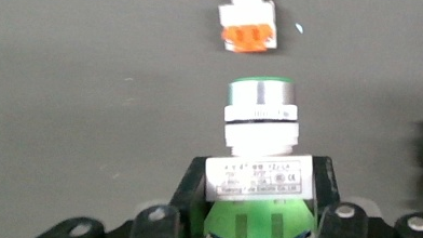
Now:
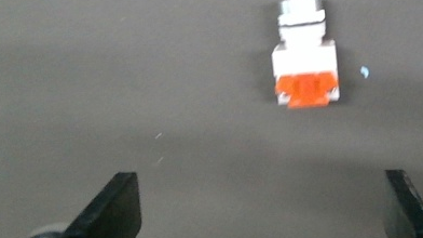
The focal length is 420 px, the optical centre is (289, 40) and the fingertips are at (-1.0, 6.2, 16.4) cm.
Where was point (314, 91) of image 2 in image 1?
[255, 40]
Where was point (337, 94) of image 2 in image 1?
[274, 44]
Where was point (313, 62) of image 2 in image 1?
[254, 16]
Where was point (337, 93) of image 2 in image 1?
[274, 43]
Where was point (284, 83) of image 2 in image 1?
[229, 32]
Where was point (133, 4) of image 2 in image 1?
out of view
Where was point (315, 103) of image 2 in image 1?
[256, 50]
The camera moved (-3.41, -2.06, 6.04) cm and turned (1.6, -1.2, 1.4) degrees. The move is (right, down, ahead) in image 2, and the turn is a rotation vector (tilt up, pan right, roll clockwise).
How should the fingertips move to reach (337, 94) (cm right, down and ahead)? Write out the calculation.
Match in image 1: (274, 44)
Lens distortion: small
Without the rotation = (274, 44) rotated by (-1.6, 1.2, -1.4) degrees = (283, 56)
Parallax in x = 283 - 337 = -54 px
Pixels from centre = 283 - 289 = -6 px
Depth = (focal length * move right - pixels from centre * move ahead) / parallax = (420 * (-3.41) - (-6) * 6.04) / (-54) = (-1432.2 - (-36.24)) / (-54) = -1395.96 / (-54) = 25.9 cm
Right of the camera = (x - centre x) * depth / focal length = (337 - 289) * 25.9 / 420 = 3.0 cm
Down from the camera = (y - centre y) * depth / focal length = (94 - 40) * 25.9 / 420 = 3.3 cm
From the fingertips = (right, down, depth) - fingertips = (3.0, 3.3, 25.9) - (-1.0, 6.2, 16.4) = (4.0, -2.9, 9.5) cm
If I closed now, would that point be between the fingertips? no
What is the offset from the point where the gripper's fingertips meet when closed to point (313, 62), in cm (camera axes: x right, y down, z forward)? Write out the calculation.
Match in image 1: (254, 16)
Lens distortion: small
Without the rotation = (254, 16) rotated by (-1.6, 1.2, -1.4) degrees = (262, 29)
Parallax in x = 262 - 313 = -51 px
Pixels from centre = 262 - 289 = -27 px
Depth = (focal length * move right - pixels from centre * move ahead) / parallax = (420 * (-3.41) - (-27) * 6.04) / (-51) = (-1432.2 - (-163.08)) / (-51) = -1269.12 / (-51) = 24.9 cm
Right of the camera = (x - centre x) * depth / focal length = (313 - 289) * 24.9 / 420 = 1.4 cm
Down from the camera = (y - centre y) * depth / focal length = (62 - 40) * 24.9 / 420 = 1.3 cm
From the fingertips = (right, down, depth) - fingertips = (1.4, 1.3, 24.9) - (-1.0, 6.2, 16.4) = (2.4, -4.9, 8.5) cm
If I closed now, would that point be between the fingertips? no
